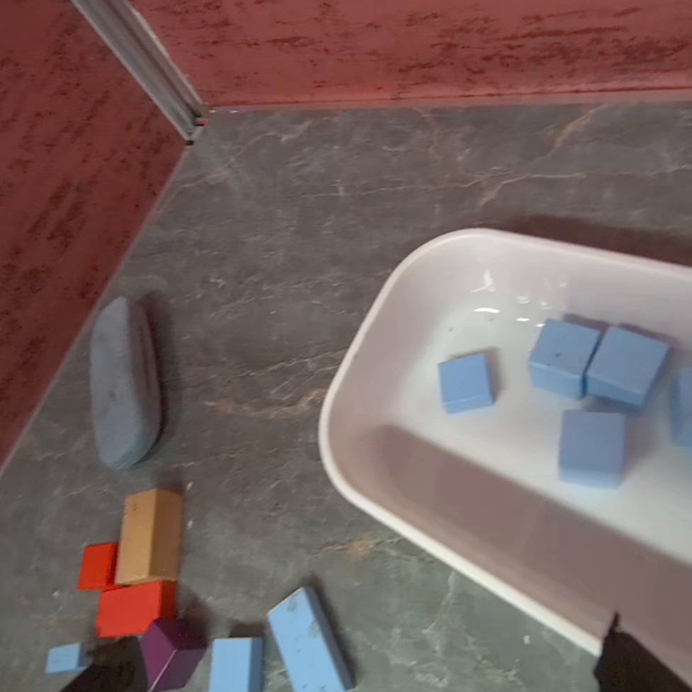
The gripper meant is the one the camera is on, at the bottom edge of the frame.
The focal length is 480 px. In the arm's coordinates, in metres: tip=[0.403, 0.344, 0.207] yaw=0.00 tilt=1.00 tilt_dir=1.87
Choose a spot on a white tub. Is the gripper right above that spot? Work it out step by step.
White tub: pixel (503, 547)
Where the gripper would land: (519, 663)
Error right in the image ≈ 0.000 m
Error up in the image ≈ 0.054 m
Image right, in the arm's axes = (cos(yaw), sin(yaw)) = (cos(0.00), sin(0.00)) = (1.000, 0.000)
Image up, in the arm's axes = (-sin(yaw), cos(yaw)) = (0.000, 1.000)
Move = error right × image right + error up × image up = 0.000 × (1.000, 0.000) + 0.054 × (0.000, 1.000) = (0.000, 0.054) m
Goal = tip + move = (0.403, 0.344) + (0.000, 0.054) = (0.403, 0.398) m
Distance to move = √(0.000² + 0.054²) = 0.054 m
Lined up (within 0.02 m)? 0.054 ≥ 0.02, so no
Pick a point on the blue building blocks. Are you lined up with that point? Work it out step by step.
Blue building blocks: pixel (630, 367)
Where the gripper would land: (519, 663)
Error right in the image ≈ 0.079 m
Error up in the image ≈ 0.128 m
Image right, in the arm's axes = (cos(yaw), sin(yaw)) = (cos(0.00), sin(0.00)) = (1.000, 0.000)
Image up, in the arm's axes = (-sin(yaw), cos(yaw)) = (0.000, 1.000)
Move = error right × image right + error up × image up = 0.079 × (1.000, 0.000) + 0.128 × (0.000, 1.000) = (0.079, 0.128) m
Goal = tip + move = (0.403, 0.344) + (0.079, 0.128) = (0.482, 0.472) m
Distance to move = √(0.079² + 0.128²) = 0.150 m
Lined up (within 0.02 m)? 0.150 ≥ 0.02, so no
